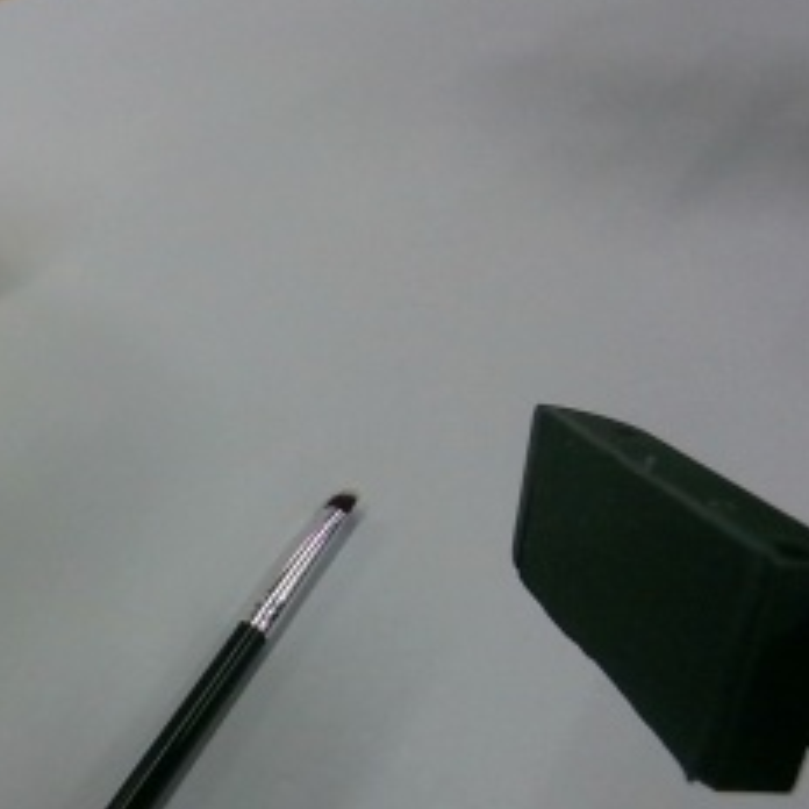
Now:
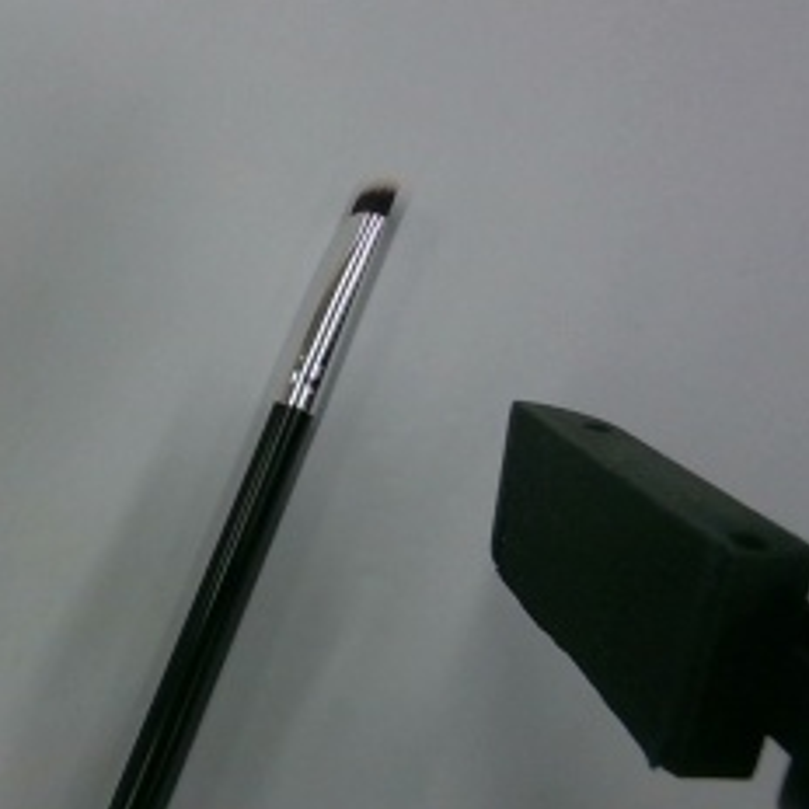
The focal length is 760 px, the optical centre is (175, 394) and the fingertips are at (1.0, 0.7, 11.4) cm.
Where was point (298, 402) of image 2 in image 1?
[259, 624]
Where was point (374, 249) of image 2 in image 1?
[334, 535]
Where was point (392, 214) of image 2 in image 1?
[352, 513]
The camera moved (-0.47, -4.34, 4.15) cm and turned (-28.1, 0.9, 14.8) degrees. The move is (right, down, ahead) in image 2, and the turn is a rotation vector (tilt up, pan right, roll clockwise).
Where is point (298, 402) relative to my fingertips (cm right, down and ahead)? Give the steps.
Same point in image 1: (259, 624)
Lens distortion: small
Corrected for the turn = (259, 624) rotated by (28.1, -0.9, -14.8) degrees = (252, 220)
Parallax in y = 220 − 402 = -182 px
Pixels from centre = 220 − 394 = -174 px
Depth = (focal length × move down − pixels from centre × move ahead) / parallax = (760 × (-4.34) − (-174) × 4.15) / (-182) = (-3298.4 − (-722.1)) / (-182) = -2576.3 / (-182) = 14.2 cm
Right of the camera = (x − centre x) × depth / focal length = (298 − 175) × 14.2 / 760 = 2.3 cm
Down from the camera = (y − centre y) × depth / focal length = (402 − 394) × 14.2 / 760 = 0.1 cm
Offset = (right, down, depth) − fingertips = (2.3, 0.1, 14.2) − (1.0, 0.7, 11.4) = (1.3, -0.6, 2.8) cm
Would the fingertips close on that exact spot? no
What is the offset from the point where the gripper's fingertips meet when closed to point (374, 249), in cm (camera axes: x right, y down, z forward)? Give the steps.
Same point in image 1: (334, 535)
Lens distortion: small
Corrected for the turn = (334, 535) rotated by (28.1, -0.9, -14.8) degrees = (310, 110)
Parallax in y = 110 − 249 = -139 px
Pixels from centre = 110 − 394 = -284 px
Depth = (focal length × move down − pixels from centre × move ahead) / parallax = (760 × (-4.34) − (-284) × 4.15) / (-139) = (-3298.4 − (-1178.6)) / (-139) = -2119.8 / (-139) = 15.3 cm
Right of the camera = (x − centre x) × depth / focal length = (374 − 175) × 15.3 / 760 = 4.0 cm
Down from the camera = (y − centre y) × depth / focal length = (249 − 394) × 15.3 / 760 = -2.9 cm
Offset = (right, down, depth) − fingertips = (4.0, -2.9, 15.3) − (1.0, 0.7, 11.4) = (3.0, -3.6, 3.9) cm
Would the fingertips close on that exact spot? no
